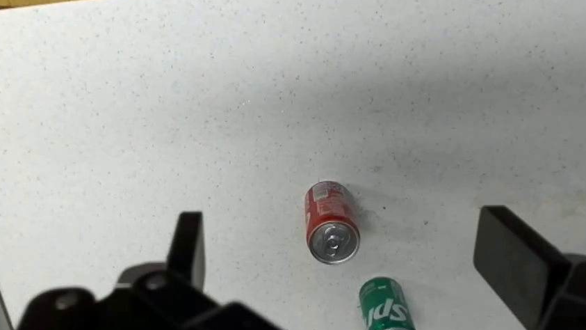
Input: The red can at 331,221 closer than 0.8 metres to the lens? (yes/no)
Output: Yes
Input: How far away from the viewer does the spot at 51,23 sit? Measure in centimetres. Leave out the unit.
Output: 55.5
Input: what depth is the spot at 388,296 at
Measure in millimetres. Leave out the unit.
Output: 645
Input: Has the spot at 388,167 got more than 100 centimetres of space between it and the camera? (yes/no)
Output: No
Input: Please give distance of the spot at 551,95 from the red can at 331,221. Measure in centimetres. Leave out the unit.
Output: 28.7
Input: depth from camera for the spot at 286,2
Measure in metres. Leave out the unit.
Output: 0.552
